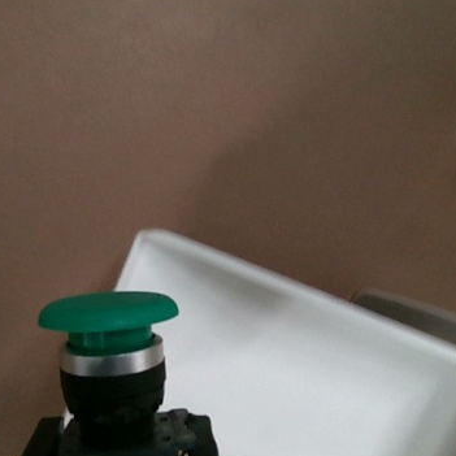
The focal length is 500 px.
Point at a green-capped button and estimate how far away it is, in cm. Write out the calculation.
Pixel: (105, 322)
Edge pixels: (46, 328), (172, 318)
Apparent span = √((172 − 46)² + (328 − 318)²) = 126 px
True span ≈ 3.4 cm
Depth = focal length × true span ÷ apparent span = 500 × 3.4 ÷ 126 = 13.5 cm
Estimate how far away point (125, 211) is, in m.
0.32
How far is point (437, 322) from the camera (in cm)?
27.1
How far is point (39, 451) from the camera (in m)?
0.14
